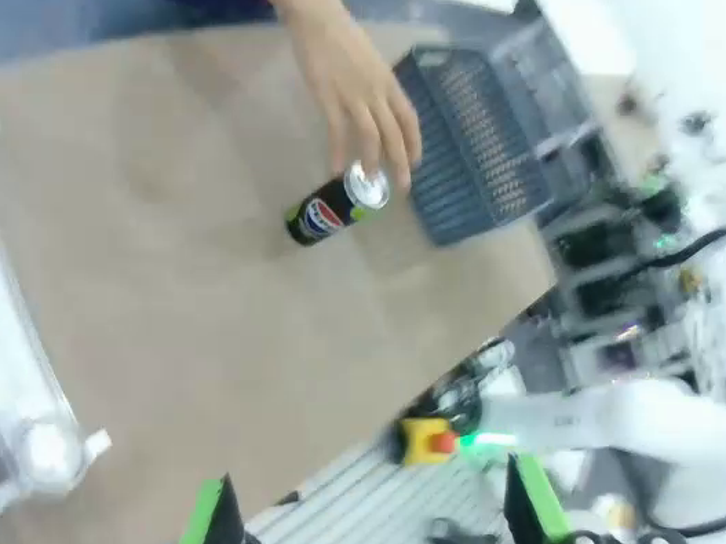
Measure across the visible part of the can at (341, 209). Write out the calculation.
Real size ≈ 5.5 cm
Opposite edges: (323, 184), (352, 224)
Apparent size = √((352 − 323)² + (224 − 184)²) = 49 px
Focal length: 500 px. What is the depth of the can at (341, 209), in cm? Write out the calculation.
Distance from the camera = focal length × real size ÷ apparent size = 500 × 5.5 ÷ 49 = 56.1 cm
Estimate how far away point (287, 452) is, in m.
0.564
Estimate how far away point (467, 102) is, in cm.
78.9
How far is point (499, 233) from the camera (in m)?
0.897
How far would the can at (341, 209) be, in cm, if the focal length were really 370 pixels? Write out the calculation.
Distance from the camera = focal length × real size ÷ apparent size = 370 × 5.5 ÷ 49 = 41.5 cm
